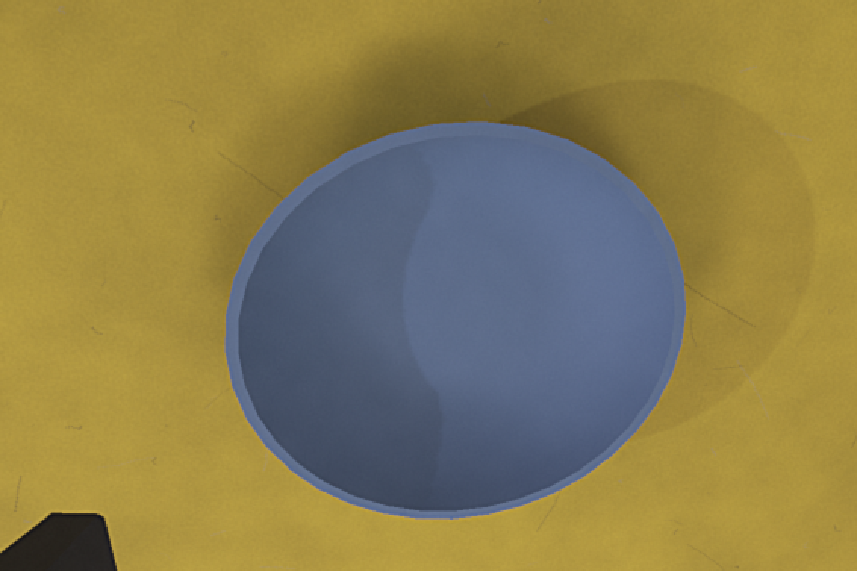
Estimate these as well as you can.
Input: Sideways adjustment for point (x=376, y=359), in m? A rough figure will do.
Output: Probably 0.03 m to the left.
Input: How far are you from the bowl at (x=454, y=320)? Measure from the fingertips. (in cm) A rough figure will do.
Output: It measures 11 cm.
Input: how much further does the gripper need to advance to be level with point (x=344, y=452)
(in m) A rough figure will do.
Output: 0.09 m or so.
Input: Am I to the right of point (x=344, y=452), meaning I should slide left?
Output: Yes.
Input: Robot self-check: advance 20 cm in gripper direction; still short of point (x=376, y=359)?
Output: No.
